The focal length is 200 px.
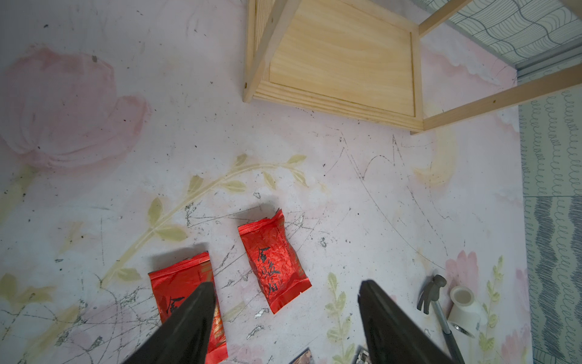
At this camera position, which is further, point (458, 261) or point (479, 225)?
point (479, 225)

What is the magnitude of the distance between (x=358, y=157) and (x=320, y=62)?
13.9 centimetres

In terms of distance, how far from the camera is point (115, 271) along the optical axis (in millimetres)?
193

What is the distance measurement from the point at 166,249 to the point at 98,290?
0.199ft

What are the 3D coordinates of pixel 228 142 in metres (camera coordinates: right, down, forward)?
(-0.070, -0.039, 0.243)

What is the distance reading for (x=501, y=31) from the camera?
1.596 feet

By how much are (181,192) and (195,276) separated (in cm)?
8.3

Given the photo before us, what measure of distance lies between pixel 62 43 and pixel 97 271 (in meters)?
0.202

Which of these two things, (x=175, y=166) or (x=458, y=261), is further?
(x=458, y=261)

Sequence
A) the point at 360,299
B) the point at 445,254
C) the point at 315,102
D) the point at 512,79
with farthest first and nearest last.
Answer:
the point at 512,79
the point at 445,254
the point at 315,102
the point at 360,299

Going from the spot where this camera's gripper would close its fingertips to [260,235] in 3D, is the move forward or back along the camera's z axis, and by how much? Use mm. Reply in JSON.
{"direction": "forward", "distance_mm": 132}

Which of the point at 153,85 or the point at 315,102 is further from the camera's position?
the point at 315,102

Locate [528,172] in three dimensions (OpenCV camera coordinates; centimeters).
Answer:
(66.4, -1.2, 56.0)

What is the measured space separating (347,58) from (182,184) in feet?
0.895

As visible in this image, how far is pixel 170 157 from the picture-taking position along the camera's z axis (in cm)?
21.8

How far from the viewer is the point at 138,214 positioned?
0.668 ft

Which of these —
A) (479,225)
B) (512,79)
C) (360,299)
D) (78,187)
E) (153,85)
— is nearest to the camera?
(360,299)

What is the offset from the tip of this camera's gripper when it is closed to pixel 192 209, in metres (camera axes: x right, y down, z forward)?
(-0.104, -0.018, 0.127)

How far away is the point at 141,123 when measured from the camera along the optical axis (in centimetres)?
21.0

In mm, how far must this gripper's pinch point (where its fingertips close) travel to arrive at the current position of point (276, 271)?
136

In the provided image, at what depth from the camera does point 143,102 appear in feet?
0.698

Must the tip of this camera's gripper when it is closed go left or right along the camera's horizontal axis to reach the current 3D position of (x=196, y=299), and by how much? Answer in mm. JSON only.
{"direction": "left", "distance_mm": 35}

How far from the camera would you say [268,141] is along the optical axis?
0.262 m

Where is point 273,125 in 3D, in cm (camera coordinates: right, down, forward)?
(-1.7, -6.3, 26.6)

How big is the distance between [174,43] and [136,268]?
227 millimetres

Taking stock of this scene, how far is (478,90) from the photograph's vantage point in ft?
1.529

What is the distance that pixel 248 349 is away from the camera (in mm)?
232
